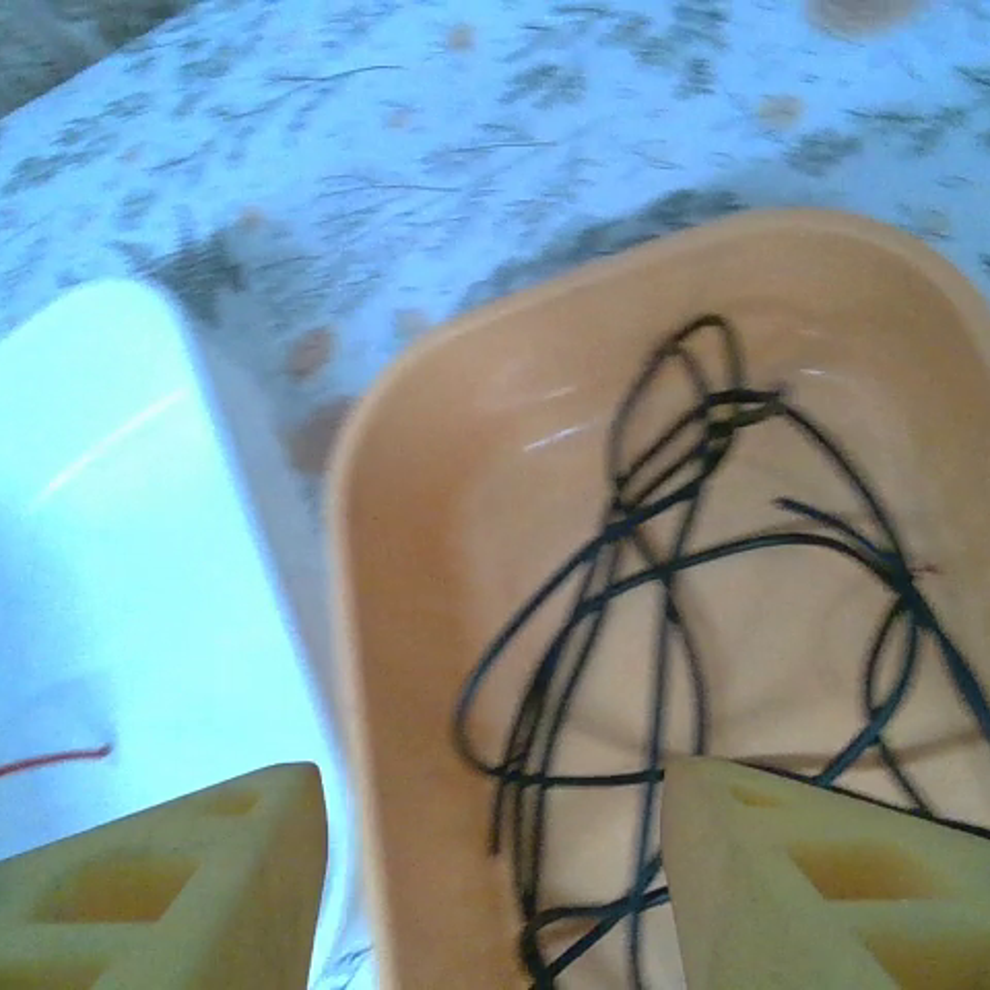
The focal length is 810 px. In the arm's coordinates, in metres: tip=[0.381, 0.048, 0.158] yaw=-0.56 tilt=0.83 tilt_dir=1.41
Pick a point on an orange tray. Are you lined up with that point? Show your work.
Orange tray: at (467, 465)
Where the gripper would land if it went straight down: (697, 767)
Error right in the picture ≈ -0.064 m
Error up in the picture ≈ 0.095 m
Picture right, in the arm's axes = (cos(yaw), sin(yaw)) = (cos(-0.56), sin(-0.56)) = (0.847, -0.531)
Picture up, in the arm's axes = (-sin(yaw), cos(yaw)) = (0.531, 0.847)
Move = error right × picture right + error up × picture up = -0.064 × (0.847, -0.531) + 0.095 × (0.531, 0.847) = (-0.004, 0.114) m
Target = tip + move = (0.381, 0.048) + (-0.004, 0.114) = (0.377, 0.162) m
Distance to move = √((-0.004)² + 0.114²) = 0.114 m
Lined up (within 0.02 m)? 0.114 ≥ 0.02, so no
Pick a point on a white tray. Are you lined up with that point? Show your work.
White tray: at (77, 572)
Where the gripper would land if it went straight down: (697, 767)
Error right in the picture ≈ -0.242 m
Error up in the picture ≈ 0.079 m
Picture right, in the arm's axes = (cos(yaw), sin(yaw)) = (cos(-0.56), sin(-0.56)) = (0.847, -0.531)
Picture up, in the arm's axes = (-sin(yaw), cos(yaw)) = (0.531, 0.847)
Move = error right × picture right + error up × picture up = -0.242 × (0.847, -0.531) + 0.079 × (0.531, 0.847) = (-0.163, 0.195) m
Target = tip + move = (0.381, 0.048) + (-0.163, 0.195) = (0.218, 0.243) m
Distance to move = √((-0.163)² + 0.195²) = 0.254 m
Lined up (within 0.02 m)? 0.254 ≥ 0.02, so no
